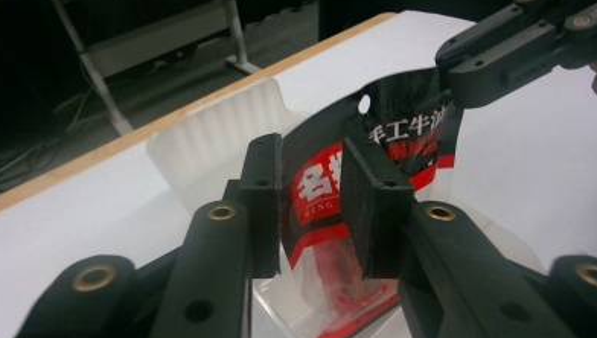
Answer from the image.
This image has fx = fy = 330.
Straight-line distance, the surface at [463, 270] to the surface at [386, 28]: 60cm.
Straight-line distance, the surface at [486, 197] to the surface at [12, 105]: 182cm.
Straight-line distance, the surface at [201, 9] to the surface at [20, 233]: 162cm.
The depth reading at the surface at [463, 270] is 6cm.
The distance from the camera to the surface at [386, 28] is 58cm.
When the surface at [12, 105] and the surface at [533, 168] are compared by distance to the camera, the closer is the surface at [533, 168].
